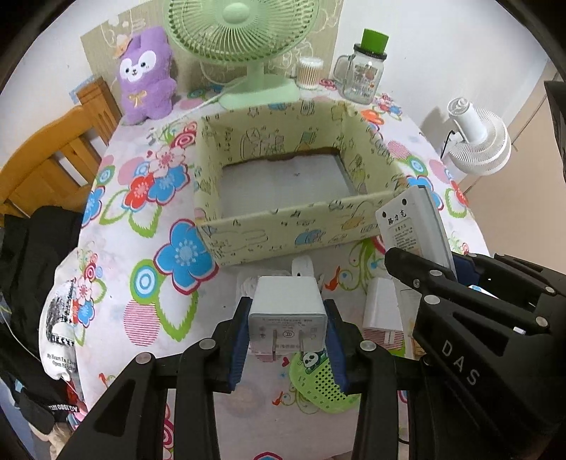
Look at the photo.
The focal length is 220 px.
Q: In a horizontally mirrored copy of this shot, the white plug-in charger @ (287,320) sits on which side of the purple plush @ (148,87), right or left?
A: Left
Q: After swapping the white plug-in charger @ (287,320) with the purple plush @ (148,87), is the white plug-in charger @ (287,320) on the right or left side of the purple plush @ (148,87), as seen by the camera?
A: Left
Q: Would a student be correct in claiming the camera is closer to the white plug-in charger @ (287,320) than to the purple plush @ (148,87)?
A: Yes
